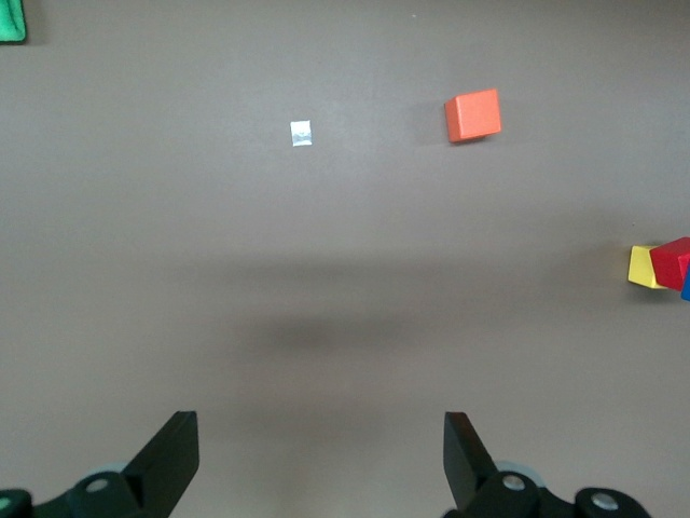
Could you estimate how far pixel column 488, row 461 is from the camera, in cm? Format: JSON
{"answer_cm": 11.7}
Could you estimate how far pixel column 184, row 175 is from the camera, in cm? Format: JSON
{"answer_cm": 53.2}
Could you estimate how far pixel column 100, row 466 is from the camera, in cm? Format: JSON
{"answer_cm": 60.2}
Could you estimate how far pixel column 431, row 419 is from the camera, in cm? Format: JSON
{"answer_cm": 61.0}
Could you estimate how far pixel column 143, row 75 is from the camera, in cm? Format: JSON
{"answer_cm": 50.8}
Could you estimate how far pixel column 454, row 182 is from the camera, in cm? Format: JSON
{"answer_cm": 54.8}
